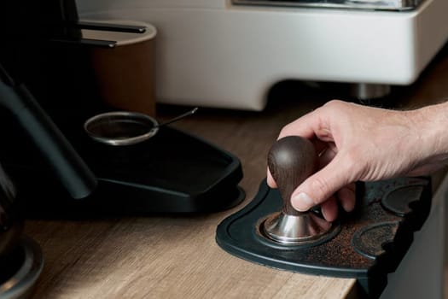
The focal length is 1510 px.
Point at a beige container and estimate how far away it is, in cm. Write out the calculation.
Pixel: (126, 66)
Edges: (113, 20), (140, 112)
Size in the image = √((140 - 113)² + (112 - 20)²) = 96 px
Actual size ≈ 9.0 cm
Distance = focal length · actual size / size in the image = 1510 · 9.0 / 96 = 141.6 cm
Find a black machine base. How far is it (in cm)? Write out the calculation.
Pixel: (142, 178)
Edges: (20, 190), (241, 171)
Size in the image = √((241 - 20)² + (190 - 171)²) = 222 px
Actual size ≈ 18.9 cm
Distance = focal length · actual size / size in the image = 1510 · 18.9 / 222 = 128.6 cm
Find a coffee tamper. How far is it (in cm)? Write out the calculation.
Pixel: (287, 179)
Edges: (288, 136), (298, 245)
Size in the image = √((298 - 288)² + (245 - 136)²) = 109 px
Actual size ≈ 8.9 cm
Distance = focal length · actual size / size in the image = 1510 · 8.9 / 109 = 123.3 cm
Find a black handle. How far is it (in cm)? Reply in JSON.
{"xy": [32, 123], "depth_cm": 115.2}
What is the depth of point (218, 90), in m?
1.488
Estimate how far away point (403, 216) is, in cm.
125.8
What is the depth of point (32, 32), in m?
1.340
